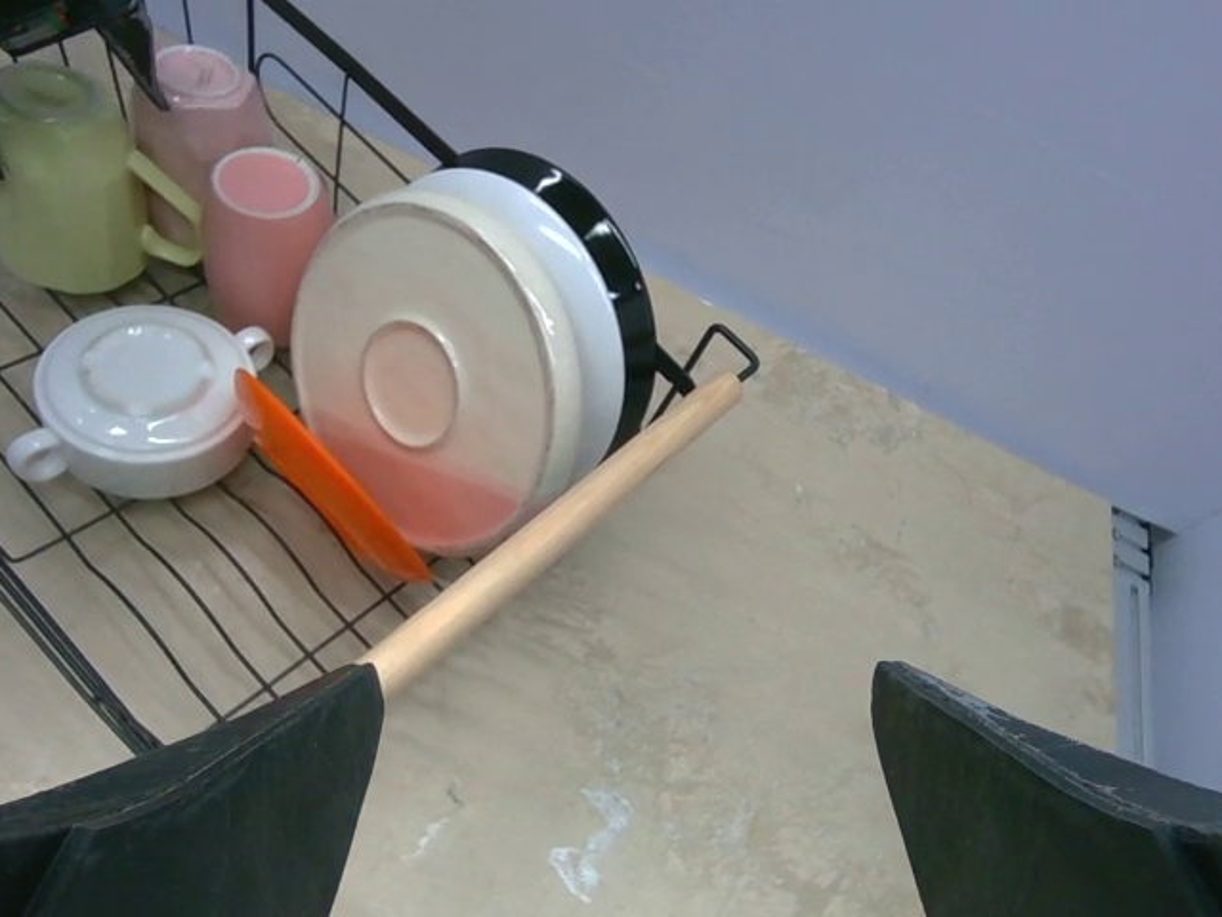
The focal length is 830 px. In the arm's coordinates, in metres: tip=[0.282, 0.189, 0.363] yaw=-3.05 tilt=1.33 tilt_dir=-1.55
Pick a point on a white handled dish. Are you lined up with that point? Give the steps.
White handled dish: pixel (147, 434)
Going straight down, the gripper lands at: (438, 902)
Gap right in the picture ≈ -0.182 m
Gap up in the picture ≈ 0.207 m
Picture right, in the arm's axes = (cos(yaw), sin(yaw)) = (cos(-3.05), sin(-3.05)) = (-0.996, -0.091)
Picture up, in the arm's axes = (-sin(yaw), cos(yaw)) = (0.091, -0.996)
Move = gap right × picture right + gap up × picture up = -0.182 × (-0.996, -0.091) + 0.207 × (0.091, -0.996) = (0.200, -0.190) m
New position = tip + move = (0.282, 0.189) + (0.200, -0.190) = (0.482, -0.001) m
Distance to move = √(0.200² + (-0.190)²) = 0.276 m
Lined up (within 0.02 m)? 0.276 ≥ 0.02, so no
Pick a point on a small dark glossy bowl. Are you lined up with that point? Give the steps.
Small dark glossy bowl: pixel (535, 172)
Going straight down, the gripper lands at: (438, 902)
Gap right in the picture ≈ -0.006 m (measured parallel to the ground, though from here the point appears right of the landing spot)
Gap up in the picture ≈ 0.325 m
Picture right, in the arm's axes = (cos(yaw), sin(yaw)) = (cos(-3.05), sin(-3.05)) = (-0.996, -0.091)
Picture up, in the arm's axes = (-sin(yaw), cos(yaw)) = (0.091, -0.996)
Move = gap right × picture right + gap up × picture up = -0.006 × (-0.996, -0.091) + 0.325 × (0.091, -0.996) = (0.036, -0.323) m
New position = tip + move = (0.282, 0.189) + (0.036, -0.323) = (0.318, -0.134) m
Distance to move = √(0.036² + (-0.323)²) = 0.325 m
Lined up (within 0.02 m)? 0.325 ≥ 0.02, so no
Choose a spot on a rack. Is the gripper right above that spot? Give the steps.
Rack: pixel (197, 600)
Going straight down, the gripper lands at: (438, 902)
Gap right in the picture ≈ -0.148 m
Gap up in the picture ≈ 0.142 m
Picture right, in the arm's axes = (cos(yaw), sin(yaw)) = (cos(-3.05), sin(-3.05)) = (-0.996, -0.091)
Picture up, in the arm's axes = (-sin(yaw), cos(yaw)) = (0.091, -0.996)
Move = gap right × picture right + gap up × picture up = -0.148 × (-0.996, -0.091) + 0.142 × (0.091, -0.996) = (0.160, -0.128) m
New position = tip + move = (0.282, 0.189) + (0.160, -0.128) = (0.442, 0.061) m
Distance to move = √(0.160² + (-0.128)²) = 0.205 m
Lined up (within 0.02 m)? 0.205 ≥ 0.02, so no
